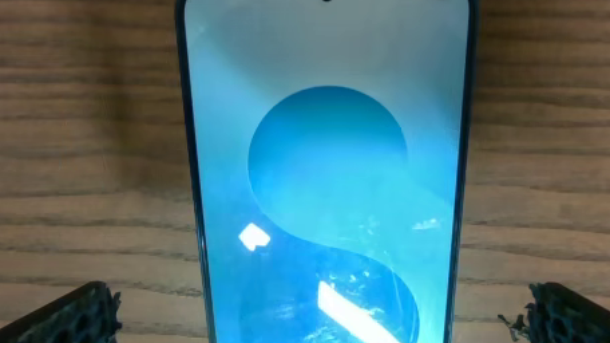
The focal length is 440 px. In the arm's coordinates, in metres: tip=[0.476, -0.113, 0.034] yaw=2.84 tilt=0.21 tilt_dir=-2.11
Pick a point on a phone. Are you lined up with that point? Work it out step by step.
Phone: pixel (325, 55)
Spot straight below the gripper: (310, 248)
Gap right in the image ≈ 0.003 m
Gap up in the image ≈ 0.053 m
Image right, in the arm's axes = (cos(yaw), sin(yaw)) = (cos(2.84), sin(2.84)) = (-0.955, 0.297)
Image up, in the arm's axes = (-sin(yaw), cos(yaw)) = (-0.297, -0.955)
Move = gap right × image right + gap up × image up = 0.003 × (-0.955, 0.297) + 0.053 × (-0.297, -0.955) = (-0.019, -0.050) m
New position = tip + move = (0.476, -0.113) + (-0.019, -0.050) = (0.457, -0.163) m
Distance to move = √((-0.019)² + (-0.050)²) = 0.053 m
Lined up (within 0.02 m)? 0.053 ≥ 0.02, so no
